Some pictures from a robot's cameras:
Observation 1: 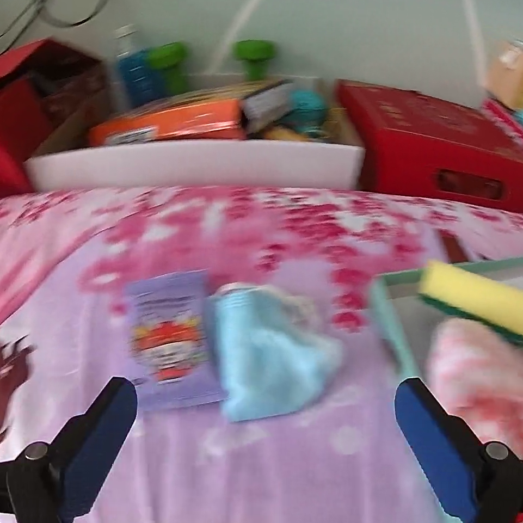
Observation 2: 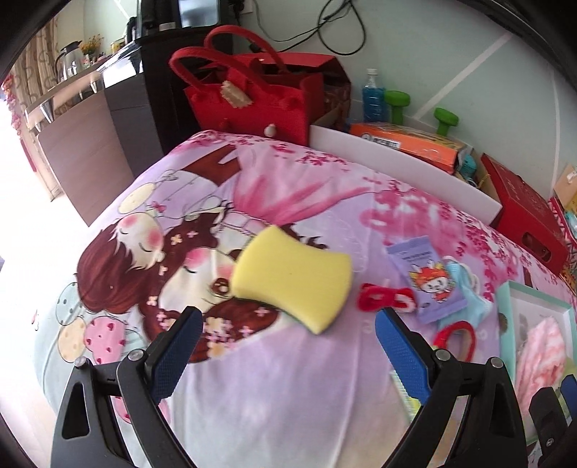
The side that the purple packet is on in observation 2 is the right.
